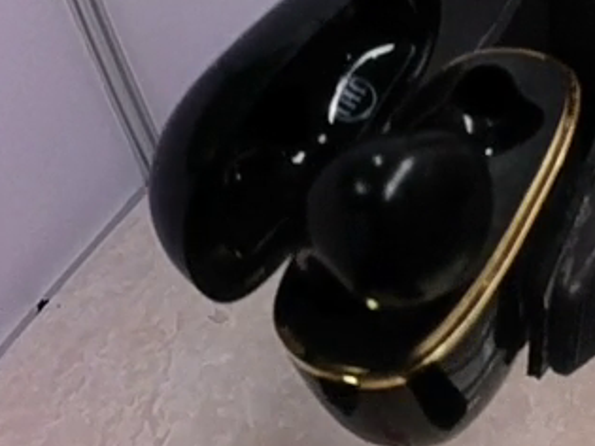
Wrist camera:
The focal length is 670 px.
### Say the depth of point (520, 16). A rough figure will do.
11 cm.

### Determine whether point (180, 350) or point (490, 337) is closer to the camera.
Point (490, 337).

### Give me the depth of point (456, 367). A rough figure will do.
7 cm.

